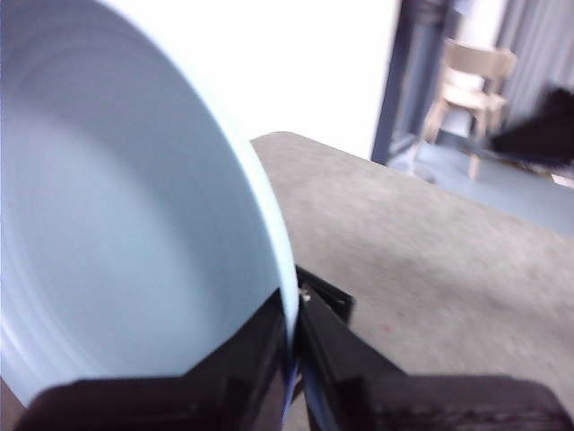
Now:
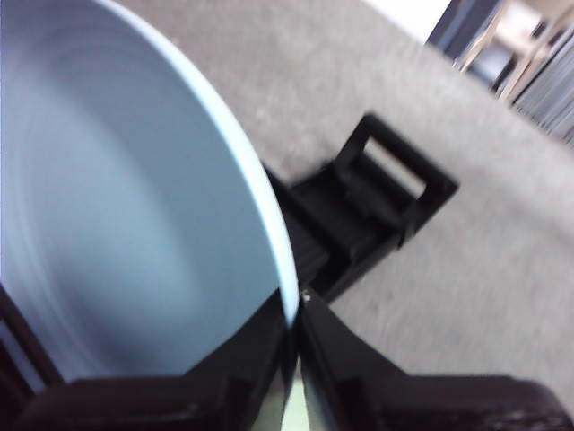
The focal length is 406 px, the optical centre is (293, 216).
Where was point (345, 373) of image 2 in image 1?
on the gripper
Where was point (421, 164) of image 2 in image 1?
[319, 290]
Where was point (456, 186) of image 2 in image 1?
[350, 301]
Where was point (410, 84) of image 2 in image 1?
[337, 199]
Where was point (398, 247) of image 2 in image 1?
hidden
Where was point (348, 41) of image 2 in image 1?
[278, 178]
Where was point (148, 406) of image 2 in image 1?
on the gripper
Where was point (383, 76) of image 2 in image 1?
[311, 200]
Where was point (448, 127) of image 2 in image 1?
[375, 229]
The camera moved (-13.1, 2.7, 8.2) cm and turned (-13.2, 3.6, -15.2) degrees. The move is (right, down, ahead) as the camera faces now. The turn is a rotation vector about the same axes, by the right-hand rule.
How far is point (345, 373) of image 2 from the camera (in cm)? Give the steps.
Match in image 1: it moves with the camera, so can't triangulate
Estimated depth ≈ 7.9 cm
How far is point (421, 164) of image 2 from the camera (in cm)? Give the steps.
Match in image 1: (319, 290)
Lens distortion: small
Without the rotation = (319, 290) rotated by (13.2, -3.6, 15.2) degrees = (286, 197)
Disparity in x = 286 − 421 = -135 px
Pixels from centre = 286 − 293 = -7 px
Depth = (focal length × move right − pixels from centre × move ahead) / disparity = (406 × (-13.1) − (-7) × 8.2) / (-135) = (-5318.6 − (-57.4)) / (-135) = -5261.2 / (-135) = 39.0 cm
